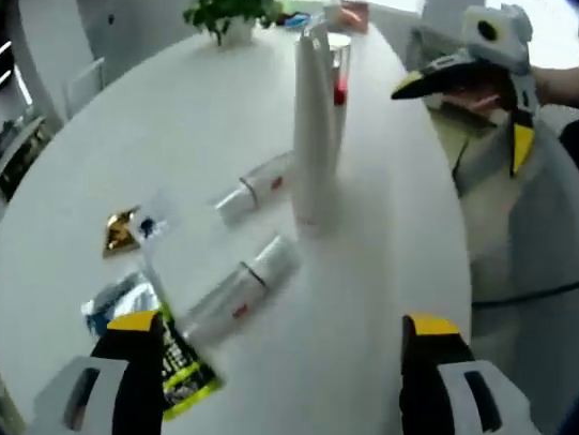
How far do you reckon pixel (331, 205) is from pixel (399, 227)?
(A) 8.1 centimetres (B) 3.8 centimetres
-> (A)
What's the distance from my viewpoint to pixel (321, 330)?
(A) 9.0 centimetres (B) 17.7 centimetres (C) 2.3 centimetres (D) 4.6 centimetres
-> (B)
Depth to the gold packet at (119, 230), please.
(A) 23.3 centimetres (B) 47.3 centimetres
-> (A)
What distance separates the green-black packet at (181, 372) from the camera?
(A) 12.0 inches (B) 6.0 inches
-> (B)
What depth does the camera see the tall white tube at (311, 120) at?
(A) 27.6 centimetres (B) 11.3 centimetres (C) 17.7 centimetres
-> (B)
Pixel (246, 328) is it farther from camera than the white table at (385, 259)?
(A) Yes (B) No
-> (B)
